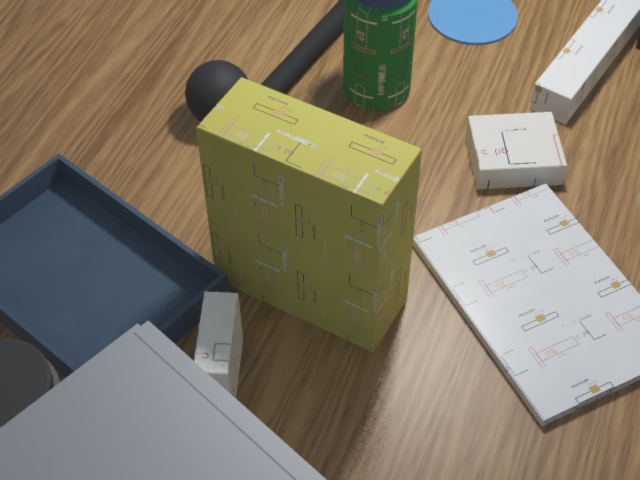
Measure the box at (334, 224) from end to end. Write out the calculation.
Real size ≈ 18.7 cm
Edges: (202, 173), (411, 255)
Size in the image = √((411 − 202)² + (255 − 173)²) = 225 px
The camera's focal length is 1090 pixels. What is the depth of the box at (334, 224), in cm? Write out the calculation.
Depth = focal length × real size / size in the image = 1090 × 18.7 / 225 = 90.6 cm
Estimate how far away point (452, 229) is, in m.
1.01
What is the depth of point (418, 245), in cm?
100.2
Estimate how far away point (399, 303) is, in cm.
95.5
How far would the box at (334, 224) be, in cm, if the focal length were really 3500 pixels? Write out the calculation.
Depth = focal length × real size / size in the image = 3500 × 18.7 / 225 = 290.9 cm
